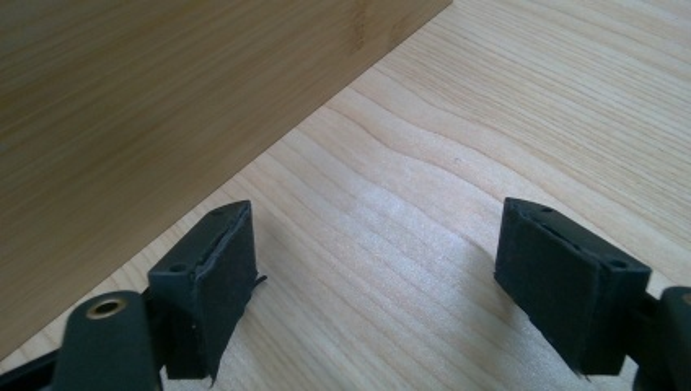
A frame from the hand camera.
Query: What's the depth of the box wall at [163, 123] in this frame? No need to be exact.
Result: 3in.
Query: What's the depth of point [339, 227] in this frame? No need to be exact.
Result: 4in.
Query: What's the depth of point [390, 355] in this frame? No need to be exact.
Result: 4in.
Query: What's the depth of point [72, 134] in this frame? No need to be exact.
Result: 3in.
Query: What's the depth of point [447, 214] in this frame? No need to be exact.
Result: 4in.
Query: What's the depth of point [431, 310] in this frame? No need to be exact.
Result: 4in.
